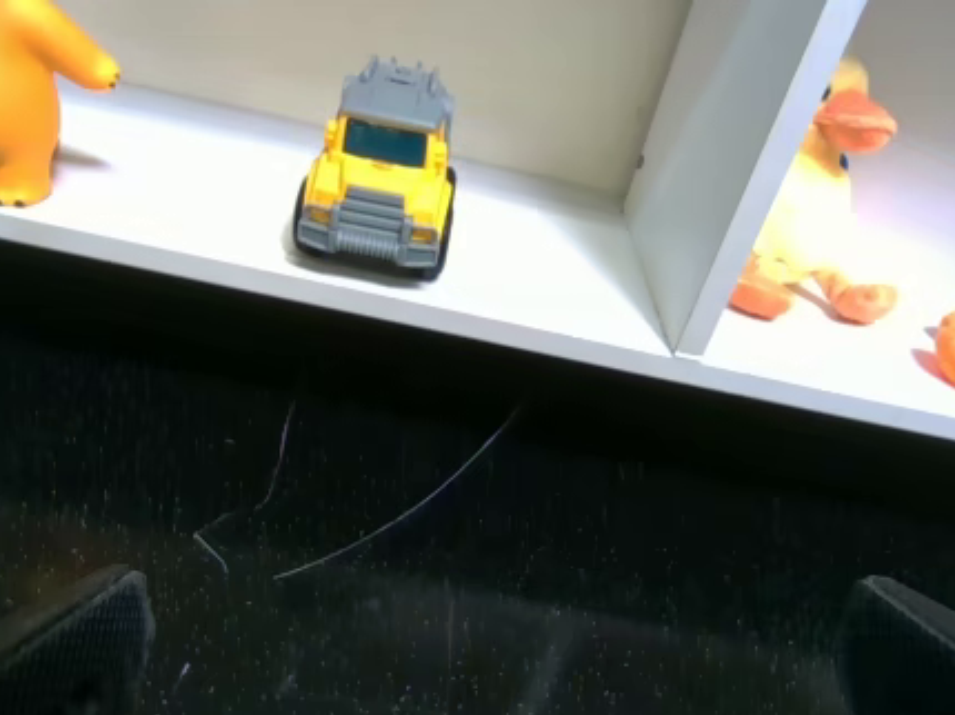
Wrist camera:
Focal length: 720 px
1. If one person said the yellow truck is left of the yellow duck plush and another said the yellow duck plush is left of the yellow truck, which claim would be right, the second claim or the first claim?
The first claim.
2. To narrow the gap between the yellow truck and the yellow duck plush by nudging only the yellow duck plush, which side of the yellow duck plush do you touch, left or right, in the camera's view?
Right.
